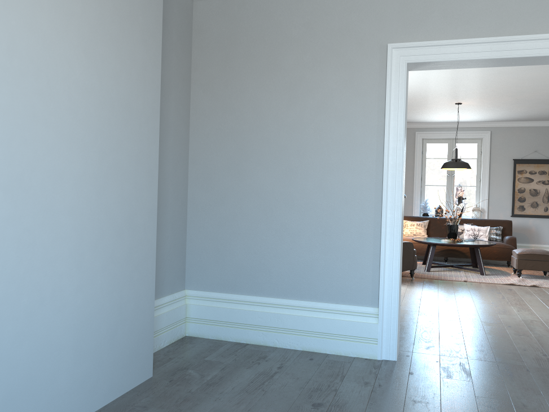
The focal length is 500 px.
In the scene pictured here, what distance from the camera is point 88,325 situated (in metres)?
2.47

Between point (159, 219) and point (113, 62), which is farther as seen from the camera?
point (159, 219)

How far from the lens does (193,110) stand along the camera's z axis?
3968 mm

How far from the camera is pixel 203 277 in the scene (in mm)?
3948

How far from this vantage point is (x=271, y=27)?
3.76 m

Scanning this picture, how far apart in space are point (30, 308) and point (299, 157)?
7.07ft

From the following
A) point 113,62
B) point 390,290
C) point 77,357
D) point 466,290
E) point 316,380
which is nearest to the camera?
point 77,357

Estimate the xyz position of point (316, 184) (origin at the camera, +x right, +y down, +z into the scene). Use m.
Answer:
(0.31, -0.16, 3.66)

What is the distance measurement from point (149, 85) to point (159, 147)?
2.36ft

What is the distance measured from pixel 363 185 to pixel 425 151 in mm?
7328

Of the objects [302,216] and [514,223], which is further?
[514,223]

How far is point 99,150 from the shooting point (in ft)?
8.18

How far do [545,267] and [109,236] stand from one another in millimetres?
6799

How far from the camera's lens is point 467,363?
3480mm

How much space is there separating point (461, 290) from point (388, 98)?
12.4 ft

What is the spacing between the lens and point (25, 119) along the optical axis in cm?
204

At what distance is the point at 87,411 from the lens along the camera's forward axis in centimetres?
248

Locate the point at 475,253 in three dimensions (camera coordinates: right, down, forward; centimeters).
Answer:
(338, 80, 841)

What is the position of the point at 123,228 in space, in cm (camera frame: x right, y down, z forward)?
(-82, 12, 272)

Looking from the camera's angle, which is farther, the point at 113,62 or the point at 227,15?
the point at 227,15

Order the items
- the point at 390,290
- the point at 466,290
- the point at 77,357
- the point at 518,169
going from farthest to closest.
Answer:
the point at 518,169
the point at 466,290
the point at 390,290
the point at 77,357

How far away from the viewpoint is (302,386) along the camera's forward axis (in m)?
2.96

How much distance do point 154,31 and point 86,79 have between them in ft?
2.35
